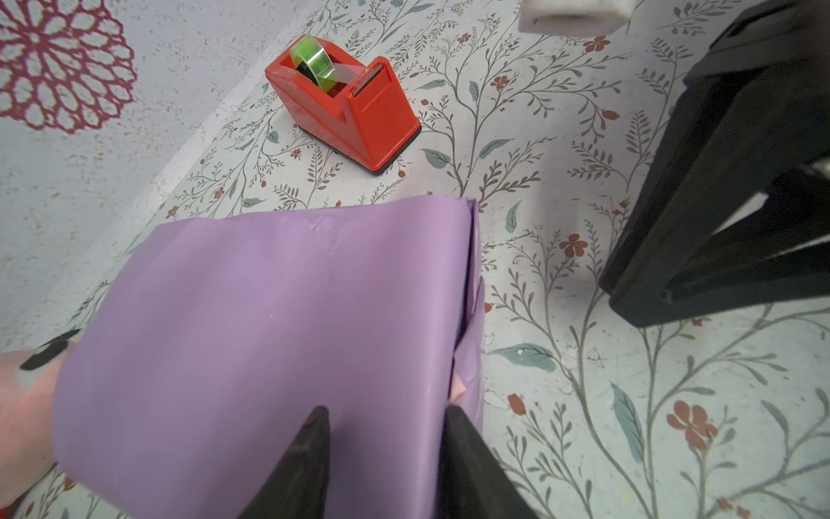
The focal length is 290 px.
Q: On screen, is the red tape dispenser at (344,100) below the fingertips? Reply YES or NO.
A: NO
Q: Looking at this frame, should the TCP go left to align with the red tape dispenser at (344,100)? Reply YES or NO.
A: YES
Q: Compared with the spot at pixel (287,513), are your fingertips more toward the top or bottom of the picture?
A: top
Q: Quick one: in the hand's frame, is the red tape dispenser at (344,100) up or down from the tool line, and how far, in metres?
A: 0.088 up
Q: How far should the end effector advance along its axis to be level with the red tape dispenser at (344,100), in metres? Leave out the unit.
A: 0.177
